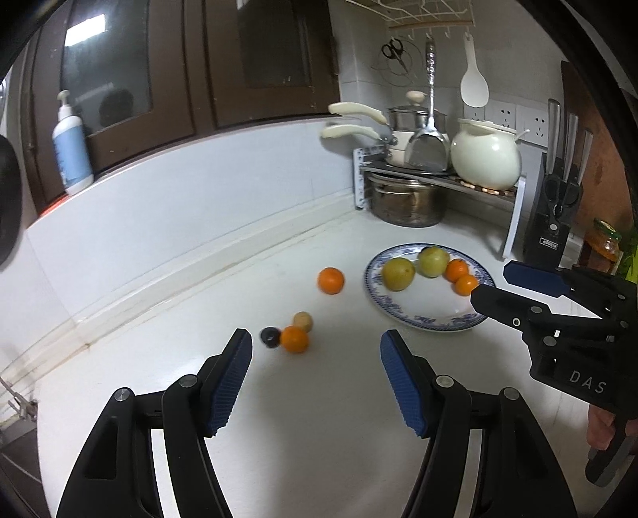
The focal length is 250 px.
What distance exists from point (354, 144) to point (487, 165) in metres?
0.339

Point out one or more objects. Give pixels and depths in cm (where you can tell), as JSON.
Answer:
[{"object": "small tan fruit", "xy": [303, 321], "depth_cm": 29.8}, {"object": "dark fruit", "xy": [269, 337], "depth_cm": 28.1}, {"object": "blue-and-white plate", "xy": [423, 319], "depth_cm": 29.0}, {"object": "soap bottle", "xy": [72, 152]}, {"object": "black knife block", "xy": [552, 215]}, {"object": "metal rack", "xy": [447, 179], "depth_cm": 42.2}]

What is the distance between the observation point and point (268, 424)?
207 millimetres

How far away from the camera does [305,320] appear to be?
29.9 centimetres

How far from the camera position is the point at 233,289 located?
15.67 inches

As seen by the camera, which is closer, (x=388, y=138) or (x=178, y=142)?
(x=178, y=142)

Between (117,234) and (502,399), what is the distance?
466 millimetres

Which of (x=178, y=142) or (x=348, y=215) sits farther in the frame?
(x=348, y=215)

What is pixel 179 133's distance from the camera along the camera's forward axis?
354mm

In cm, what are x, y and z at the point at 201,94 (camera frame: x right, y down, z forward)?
(-22.1, -33.6, 34.1)

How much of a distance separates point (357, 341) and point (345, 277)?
0.444ft

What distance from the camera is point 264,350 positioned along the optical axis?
0.952ft

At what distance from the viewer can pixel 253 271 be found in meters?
0.437

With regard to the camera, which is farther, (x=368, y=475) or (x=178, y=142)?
(x=178, y=142)

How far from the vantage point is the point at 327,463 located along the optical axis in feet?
0.556

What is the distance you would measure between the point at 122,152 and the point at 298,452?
0.511m

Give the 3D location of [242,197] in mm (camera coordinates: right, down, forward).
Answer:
(-141, -136, 434)

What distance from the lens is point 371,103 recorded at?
0.526 meters
